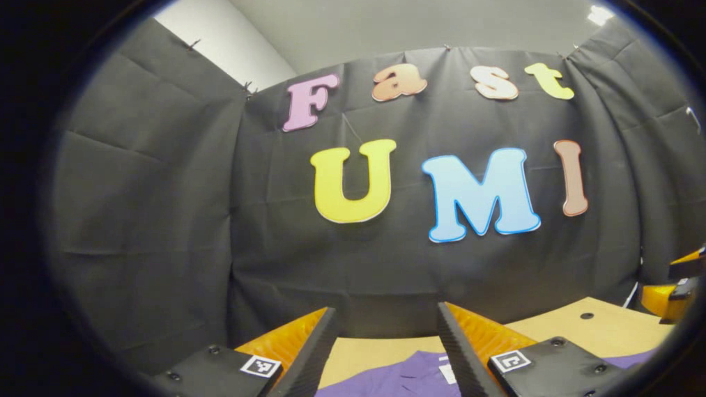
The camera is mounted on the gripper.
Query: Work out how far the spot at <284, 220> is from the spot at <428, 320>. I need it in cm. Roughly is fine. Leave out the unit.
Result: 77
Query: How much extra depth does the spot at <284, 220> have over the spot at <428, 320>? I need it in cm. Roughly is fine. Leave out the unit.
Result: 32
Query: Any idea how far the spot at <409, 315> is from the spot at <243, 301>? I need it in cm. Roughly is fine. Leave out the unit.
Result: 85
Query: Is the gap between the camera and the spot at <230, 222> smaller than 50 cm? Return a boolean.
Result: false
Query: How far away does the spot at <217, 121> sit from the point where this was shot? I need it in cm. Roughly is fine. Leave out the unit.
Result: 116
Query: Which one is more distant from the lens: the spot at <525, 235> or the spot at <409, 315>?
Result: spot at <409, 315>
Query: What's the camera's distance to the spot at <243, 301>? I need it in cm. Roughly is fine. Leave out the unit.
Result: 96
